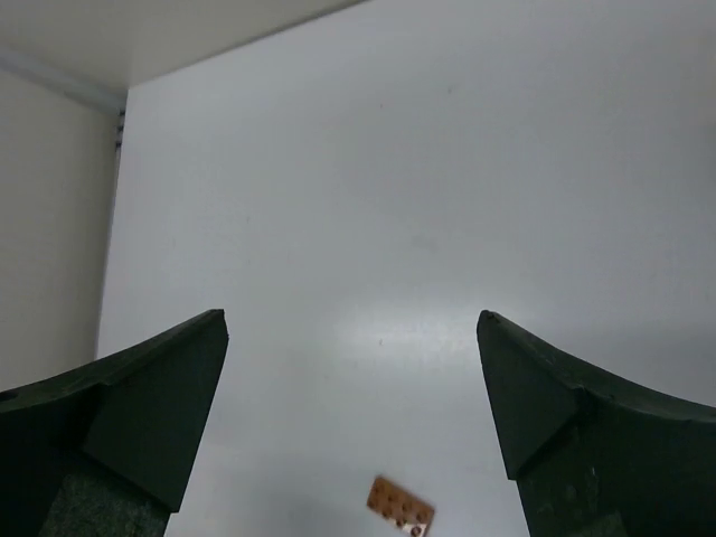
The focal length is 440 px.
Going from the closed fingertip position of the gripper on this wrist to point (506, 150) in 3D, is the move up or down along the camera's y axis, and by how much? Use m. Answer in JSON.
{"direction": "up", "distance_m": 0.133}

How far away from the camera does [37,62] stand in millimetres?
700

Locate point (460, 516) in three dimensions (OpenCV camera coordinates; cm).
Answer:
(8.5, 23.2, 40.2)

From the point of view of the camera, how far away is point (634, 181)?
37.7 centimetres

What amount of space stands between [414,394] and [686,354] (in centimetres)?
23.4

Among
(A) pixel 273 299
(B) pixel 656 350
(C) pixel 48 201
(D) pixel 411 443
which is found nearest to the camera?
(B) pixel 656 350

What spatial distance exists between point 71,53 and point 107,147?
0.16m

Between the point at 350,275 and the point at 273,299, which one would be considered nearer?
the point at 350,275

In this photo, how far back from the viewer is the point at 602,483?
0.230 ft

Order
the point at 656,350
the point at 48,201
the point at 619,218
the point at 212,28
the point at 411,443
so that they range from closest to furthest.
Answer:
the point at 656,350, the point at 619,218, the point at 411,443, the point at 212,28, the point at 48,201

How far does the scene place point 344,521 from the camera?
45.6cm

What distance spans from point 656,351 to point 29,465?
1.329 feet

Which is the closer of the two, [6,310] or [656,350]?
[656,350]

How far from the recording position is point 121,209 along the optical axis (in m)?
0.72

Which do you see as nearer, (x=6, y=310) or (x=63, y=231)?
(x=6, y=310)

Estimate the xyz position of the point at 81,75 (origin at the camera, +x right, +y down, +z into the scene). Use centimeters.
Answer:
(-49.0, -32.5, 74.2)

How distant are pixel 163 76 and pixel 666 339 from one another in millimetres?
786

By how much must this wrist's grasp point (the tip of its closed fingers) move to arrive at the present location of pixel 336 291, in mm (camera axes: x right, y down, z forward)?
(-30, 10, 351)

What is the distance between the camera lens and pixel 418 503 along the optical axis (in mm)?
418

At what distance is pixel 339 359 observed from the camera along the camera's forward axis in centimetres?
48.6

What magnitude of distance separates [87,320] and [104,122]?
1.173 feet

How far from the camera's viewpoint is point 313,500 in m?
0.47

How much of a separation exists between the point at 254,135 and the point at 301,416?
374 mm

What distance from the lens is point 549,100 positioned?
1.383 feet

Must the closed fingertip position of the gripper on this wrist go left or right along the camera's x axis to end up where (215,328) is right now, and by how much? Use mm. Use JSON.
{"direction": "left", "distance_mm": 43}

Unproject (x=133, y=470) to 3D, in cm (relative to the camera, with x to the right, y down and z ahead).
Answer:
(-5.0, 4.3, 9.2)

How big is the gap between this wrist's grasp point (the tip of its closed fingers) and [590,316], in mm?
303
